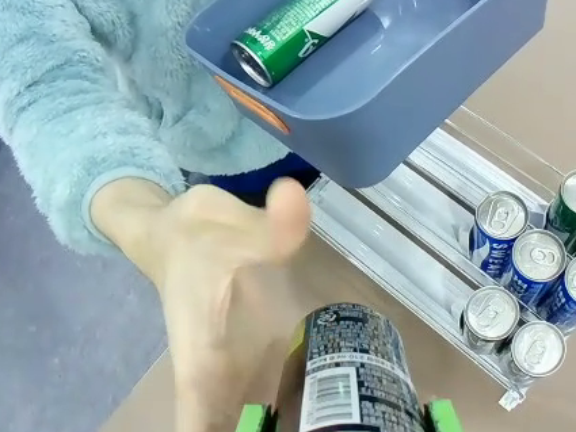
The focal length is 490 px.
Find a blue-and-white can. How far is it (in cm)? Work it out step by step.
Location: (500, 216)
Edges: (474, 222), (513, 241)
Apparent span = sqrt((513 - 474)^2 + (241 - 222)^2) = 43 px
Physical span: about 4.2 cm
Distance from the camera = focal length * physical span / apparent span = 490 * 4.2 / 43 = 47.9 cm
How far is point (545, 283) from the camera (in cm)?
42.9
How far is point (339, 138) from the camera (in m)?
0.298
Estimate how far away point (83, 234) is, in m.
0.303
